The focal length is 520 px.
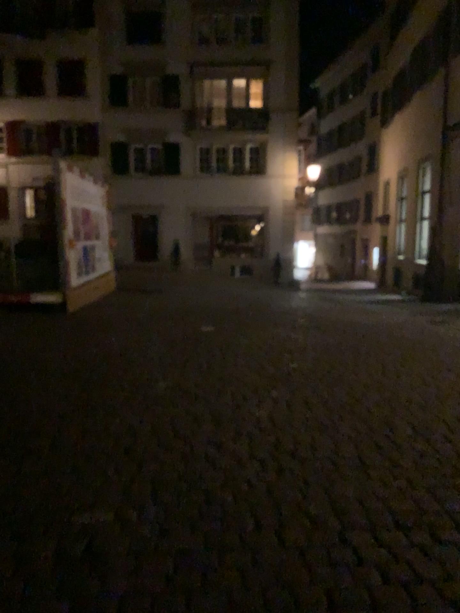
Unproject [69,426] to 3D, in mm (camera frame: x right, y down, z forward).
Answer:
(-1114, 884, 3611)

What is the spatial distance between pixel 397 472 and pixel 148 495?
1461 millimetres

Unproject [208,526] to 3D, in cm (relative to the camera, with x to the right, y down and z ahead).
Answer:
(-10, 108, 245)

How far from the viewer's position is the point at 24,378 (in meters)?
4.62

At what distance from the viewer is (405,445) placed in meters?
3.44

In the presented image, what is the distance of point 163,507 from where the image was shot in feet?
8.59

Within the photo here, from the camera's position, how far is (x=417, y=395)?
14.7 ft

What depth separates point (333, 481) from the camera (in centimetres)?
293

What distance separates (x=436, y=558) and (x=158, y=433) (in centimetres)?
191

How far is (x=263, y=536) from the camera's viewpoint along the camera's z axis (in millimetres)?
2375

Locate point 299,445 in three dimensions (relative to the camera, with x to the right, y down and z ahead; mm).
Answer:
(465, 961, 3412)

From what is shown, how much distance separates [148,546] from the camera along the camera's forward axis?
7.49 ft

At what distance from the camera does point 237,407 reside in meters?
4.14

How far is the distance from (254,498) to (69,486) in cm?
99

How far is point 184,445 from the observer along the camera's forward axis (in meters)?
3.36
